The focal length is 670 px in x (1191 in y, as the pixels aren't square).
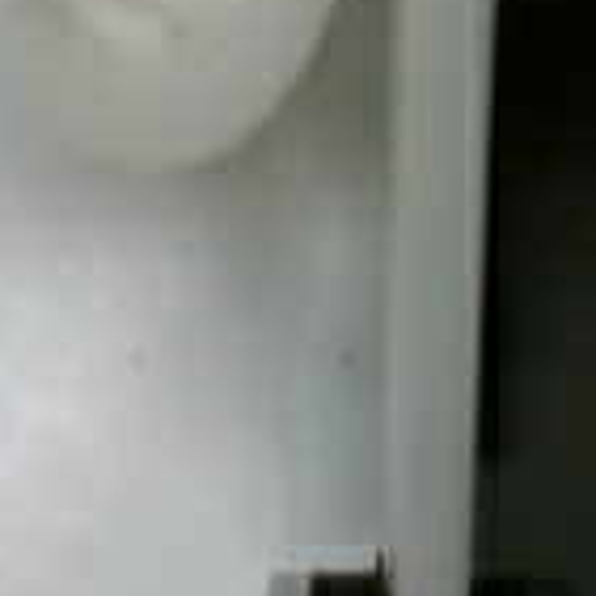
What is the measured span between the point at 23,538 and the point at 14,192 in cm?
3.2

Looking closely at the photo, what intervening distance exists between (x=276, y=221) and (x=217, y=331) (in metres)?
0.01

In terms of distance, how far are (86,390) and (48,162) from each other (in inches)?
0.76

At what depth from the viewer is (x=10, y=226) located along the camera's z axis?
0.10m

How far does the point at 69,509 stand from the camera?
0.346ft

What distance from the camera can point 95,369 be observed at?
99mm

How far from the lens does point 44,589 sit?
10.9cm

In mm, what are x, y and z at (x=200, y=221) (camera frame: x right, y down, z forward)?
(-13, -6, 93)

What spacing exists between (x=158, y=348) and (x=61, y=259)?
0.047 feet

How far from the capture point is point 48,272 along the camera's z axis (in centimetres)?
9.6

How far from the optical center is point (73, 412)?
0.332 feet

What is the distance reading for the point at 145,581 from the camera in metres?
0.11

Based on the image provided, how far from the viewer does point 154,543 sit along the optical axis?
0.348ft

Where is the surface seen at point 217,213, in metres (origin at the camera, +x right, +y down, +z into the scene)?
(-0.011, -0.007, 0.093)

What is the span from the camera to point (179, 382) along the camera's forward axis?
0.325ft

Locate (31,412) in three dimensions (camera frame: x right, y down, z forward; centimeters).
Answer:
(-3.8, 0.9, 10.2)

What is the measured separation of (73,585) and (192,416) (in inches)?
1.01

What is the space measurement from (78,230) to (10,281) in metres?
0.01
